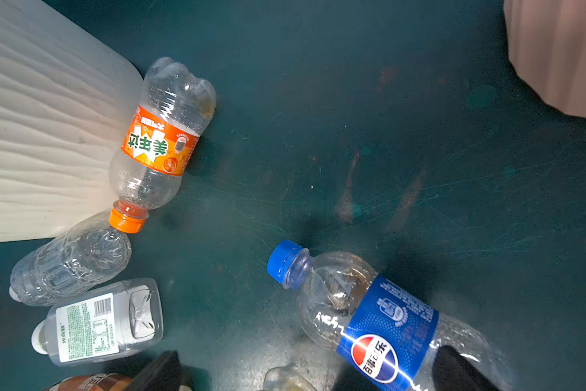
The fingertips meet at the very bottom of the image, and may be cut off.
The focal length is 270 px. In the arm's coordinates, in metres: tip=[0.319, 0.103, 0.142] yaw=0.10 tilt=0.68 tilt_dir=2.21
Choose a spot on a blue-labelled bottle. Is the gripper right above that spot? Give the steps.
Blue-labelled bottle: pixel (361, 316)
Spot straight below the gripper: (341, 309)
Gap right in the image: about 0.012 m
Gap up in the image: about -0.003 m
Image right, in the arm's axes = (cos(yaw), sin(yaw)) = (cos(0.10), sin(0.10)) = (0.995, 0.100)
Image up, in the arm's axes = (-sin(yaw), cos(yaw)) = (-0.100, 0.995)
Move = gap right * image right + gap up * image up = 0.012 * (0.995, 0.100) + (-0.003) * (-0.100, 0.995) = (0.012, -0.002) m
Goal = tip + move = (0.319, 0.103) + (0.012, -0.002) = (0.331, 0.101) m
Distance to move = sqrt(0.012^2 + (-0.002)^2) = 0.012 m
Lined up (within 0.02 m)? 0.012 < 0.02, so yes
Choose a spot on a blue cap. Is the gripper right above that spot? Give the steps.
Blue cap: pixel (285, 251)
Spot straight below the gripper: (341, 309)
Gap right in the image: about -0.044 m
Gap up in the image: about 0.031 m
Image right, in the arm's axes = (cos(yaw), sin(yaw)) = (cos(0.10), sin(0.10)) = (0.995, 0.100)
Image up, in the arm's axes = (-sin(yaw), cos(yaw)) = (-0.100, 0.995)
Move = gap right * image right + gap up * image up = -0.044 * (0.995, 0.100) + 0.031 * (-0.100, 0.995) = (-0.047, 0.026) m
Goal = tip + move = (0.319, 0.103) + (-0.047, 0.026) = (0.272, 0.129) m
Distance to move = sqrt((-0.047)^2 + 0.026^2) = 0.054 m
Lined up (within 0.02 m)? 0.054 >= 0.02, so no
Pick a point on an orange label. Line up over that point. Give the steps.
Orange label: pixel (160, 145)
Spot straight below the gripper: (341, 309)
Gap right in the image: about -0.159 m
Gap up in the image: about 0.115 m
Image right, in the arm's axes = (cos(yaw), sin(yaw)) = (cos(0.10), sin(0.10)) = (0.995, 0.100)
Image up, in the arm's axes = (-sin(yaw), cos(yaw)) = (-0.100, 0.995)
Move = gap right * image right + gap up * image up = -0.159 * (0.995, 0.100) + 0.115 * (-0.100, 0.995) = (-0.170, 0.099) m
Goal = tip + move = (0.319, 0.103) + (-0.170, 0.099) = (0.149, 0.202) m
Distance to move = sqrt((-0.170)^2 + 0.099^2) = 0.197 m
Lined up to begin with (within 0.02 m)? 0.197 >= 0.02, so no
